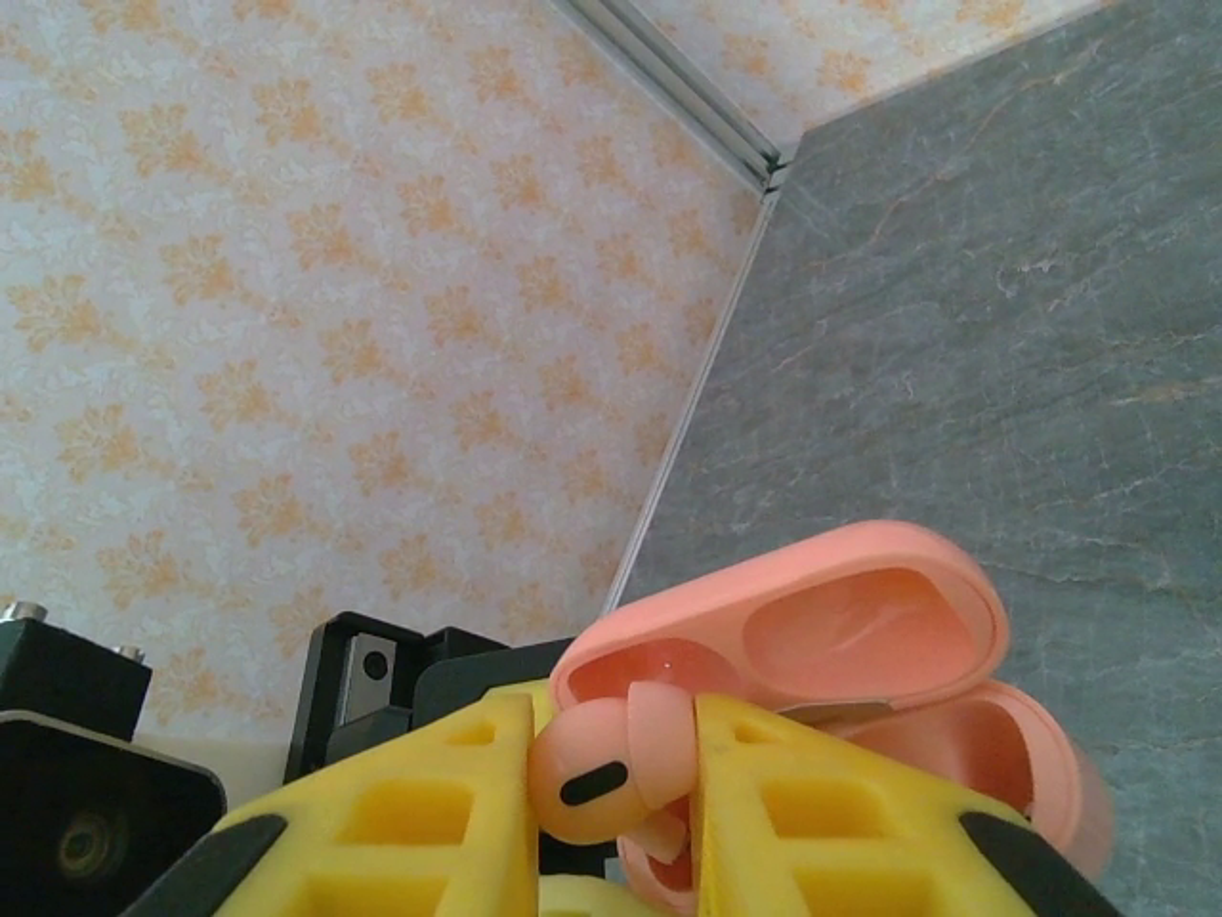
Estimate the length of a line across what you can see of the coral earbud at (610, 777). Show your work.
Actual size ≈ 1.6 cm
Endpoints: (599, 842), (624, 699)
Size in pixels = √((624 - 599)² + (842 - 699)²) = 145 px
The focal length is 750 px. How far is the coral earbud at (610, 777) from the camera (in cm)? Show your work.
Depth = focal length × actual size / size in pixels = 750 × 1.6 / 145 = 8.3 cm
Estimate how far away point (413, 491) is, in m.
0.647
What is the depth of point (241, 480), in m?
0.572
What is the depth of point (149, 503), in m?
0.539
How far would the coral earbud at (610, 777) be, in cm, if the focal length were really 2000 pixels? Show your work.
Depth = focal length × actual size / size in pixels = 2000 × 1.6 / 145 = 22.1 cm
